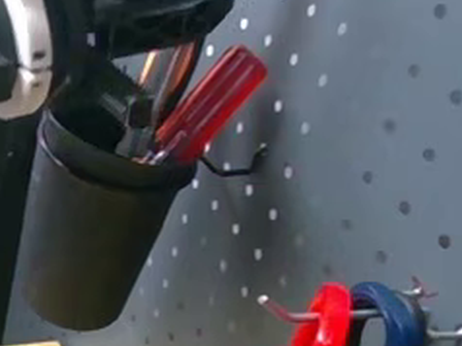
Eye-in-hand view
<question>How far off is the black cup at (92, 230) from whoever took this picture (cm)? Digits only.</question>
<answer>37.7</answer>
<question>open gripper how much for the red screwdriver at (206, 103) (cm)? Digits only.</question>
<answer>2.3</answer>
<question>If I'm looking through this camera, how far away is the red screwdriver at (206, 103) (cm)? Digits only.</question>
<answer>36.8</answer>
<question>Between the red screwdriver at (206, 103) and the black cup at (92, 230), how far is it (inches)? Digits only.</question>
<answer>3.3</answer>
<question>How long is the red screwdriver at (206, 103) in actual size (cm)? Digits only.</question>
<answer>6.4</answer>
